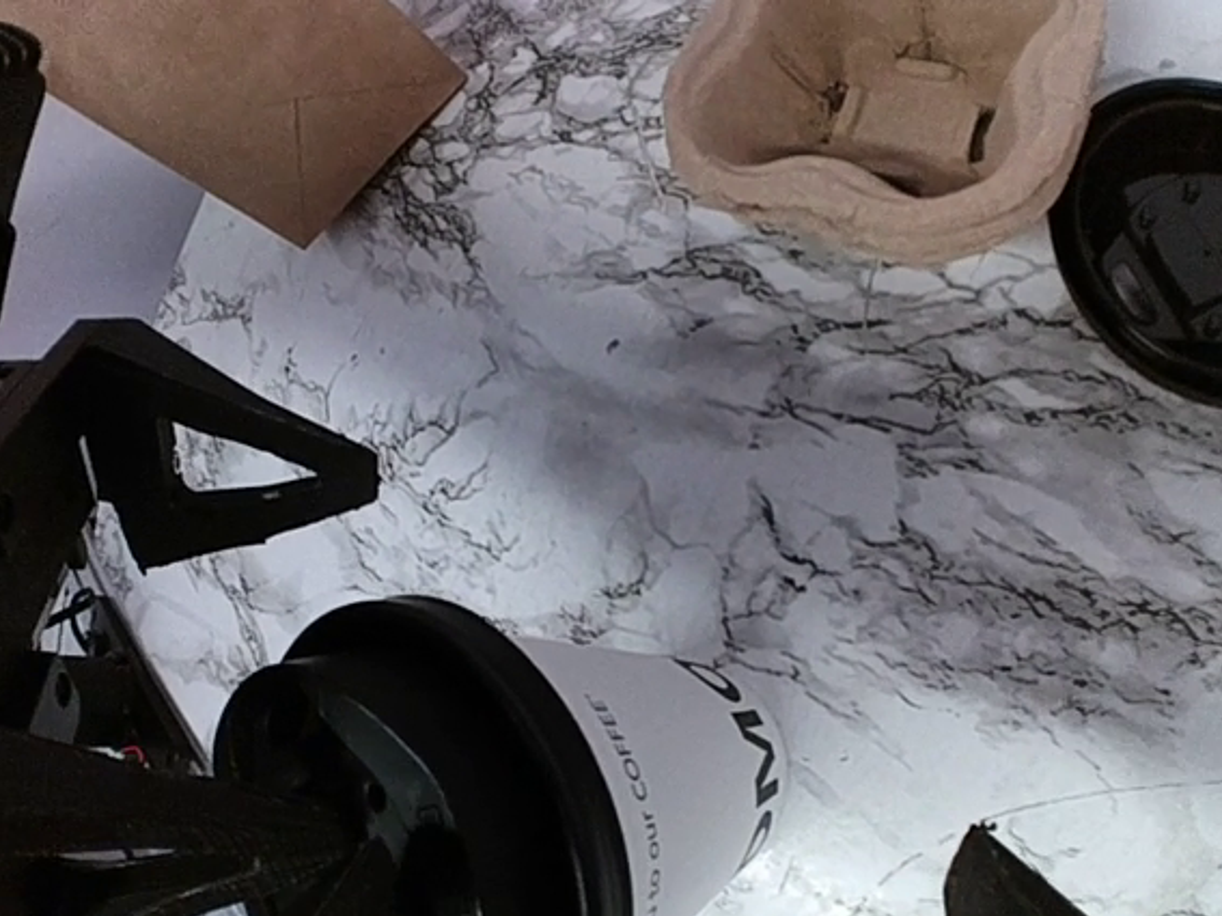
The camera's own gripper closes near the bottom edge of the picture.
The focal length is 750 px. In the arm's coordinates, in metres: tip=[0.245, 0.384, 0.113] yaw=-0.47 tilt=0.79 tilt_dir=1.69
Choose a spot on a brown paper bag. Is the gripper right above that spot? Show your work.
Brown paper bag: pixel (276, 102)
Spot straight below the gripper: (866, 770)
Gap right in the image ~ -0.207 m
Gap up in the image ~ 0.260 m
Image right, in the arm's axes = (cos(yaw), sin(yaw)) = (cos(-0.47), sin(-0.47)) = (0.892, -0.453)
Image up, in the arm's axes = (-sin(yaw), cos(yaw)) = (0.453, 0.892)
Move = gap right * image right + gap up * image up = -0.207 * (0.892, -0.453) + 0.260 * (0.453, 0.892) = (-0.067, 0.326) m
New position = tip + move = (0.245, 0.384) + (-0.067, 0.326) = (0.178, 0.710) m
Distance to move = sqrt((-0.067)**2 + 0.326**2) = 0.333 m
Lined up (within 0.02 m)? 0.333 >= 0.02, so no
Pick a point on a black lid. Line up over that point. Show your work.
Black lid: pixel (1214, 231)
Spot straight below the gripper: (866, 770)
Gap right in the image ~ 0.109 m
Gap up in the image ~ 0.130 m
Image right, in the arm's axes = (cos(yaw), sin(yaw)) = (cos(-0.47), sin(-0.47)) = (0.892, -0.453)
Image up, in the arm's axes = (-sin(yaw), cos(yaw)) = (0.453, 0.892)
Move = gap right * image right + gap up * image up = 0.109 * (0.892, -0.453) + 0.130 * (0.453, 0.892) = (0.156, 0.067) m
New position = tip + move = (0.245, 0.384) + (0.156, 0.067) = (0.401, 0.451) m
Distance to move = sqrt(0.156**2 + 0.067**2) = 0.170 m
Lined up already (within 0.02 m)? 0.170 >= 0.02, so no
